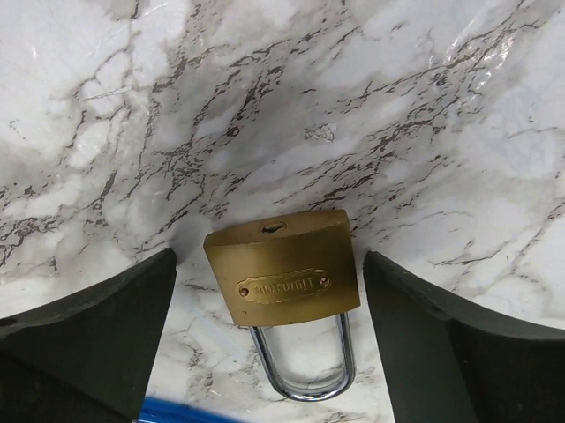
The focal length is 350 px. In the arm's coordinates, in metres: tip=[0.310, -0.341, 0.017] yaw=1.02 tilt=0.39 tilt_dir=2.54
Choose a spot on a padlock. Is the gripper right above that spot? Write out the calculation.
Padlock: at (283, 269)
Where the gripper would land: (270, 259)
Error right in the image: about 0.006 m
Error up in the image: about 0.005 m, after correcting for the viewing angle (in raw pixels, the point is below the landing spot)
Image right, in the arm's axes = (cos(yaw), sin(yaw)) = (cos(1.02), sin(1.02)) = (0.523, 0.852)
Image up, in the arm's axes = (-sin(yaw), cos(yaw)) = (-0.852, 0.523)
Move = error right * image right + error up * image up = 0.006 * (0.523, 0.852) + 0.005 * (-0.852, 0.523) = (-0.001, 0.008) m
New position = tip + move = (0.310, -0.341) + (-0.001, 0.008) = (0.309, -0.333) m
Distance to move = sqrt((-0.001)^2 + 0.008^2) = 0.008 m
Lined up (within 0.02 m)? 0.008 < 0.02, so yes
